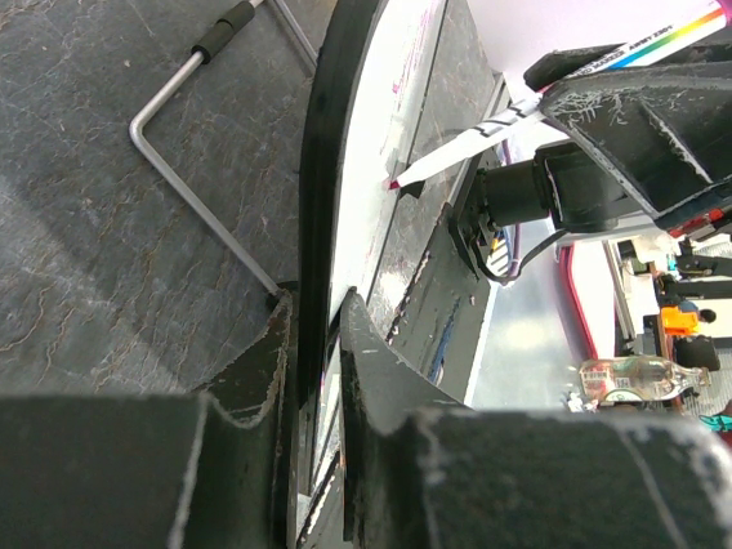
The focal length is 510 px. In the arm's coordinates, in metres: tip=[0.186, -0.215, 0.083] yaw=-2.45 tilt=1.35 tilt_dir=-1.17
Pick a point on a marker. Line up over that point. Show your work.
Marker: at (668, 40)
Going straight down, the gripper lands at: (157, 334)
Gap right in the picture ≈ 0.067 m
Gap up in the picture ≈ 0.089 m
Picture right, in the arm's axes = (cos(yaw), sin(yaw)) = (cos(-2.45), sin(-2.45)) = (-0.770, -0.638)
Picture up, in the arm's axes = (-sin(yaw), cos(yaw)) = (0.638, -0.770)
Move = gap right · picture right + gap up · picture up = 0.067 · (-0.770, -0.638) + 0.089 · (0.638, -0.770) = (0.005, -0.111) m
New position = tip + move = (0.186, -0.215) + (0.005, -0.111) = (0.191, -0.326) m
Length of the move = √(0.005² + (-0.111)²) = 0.111 m
Lined up to begin with (within 0.02 m)? 0.111 ≥ 0.02, so no
